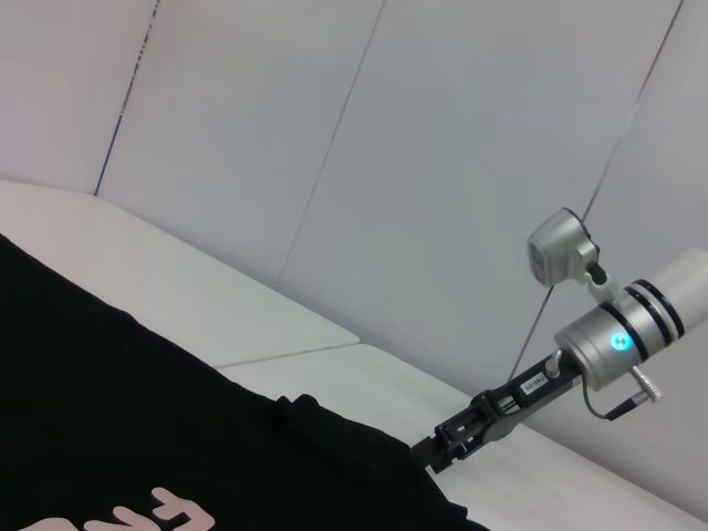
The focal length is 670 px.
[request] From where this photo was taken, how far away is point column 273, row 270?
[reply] Its depth is about 101 cm.
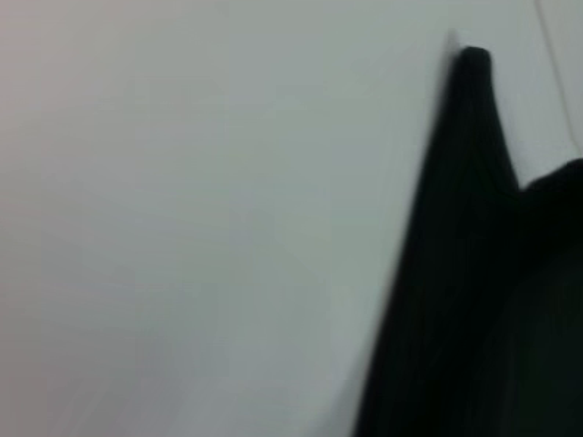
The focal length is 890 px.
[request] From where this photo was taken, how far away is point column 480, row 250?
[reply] Its depth is about 29 cm.
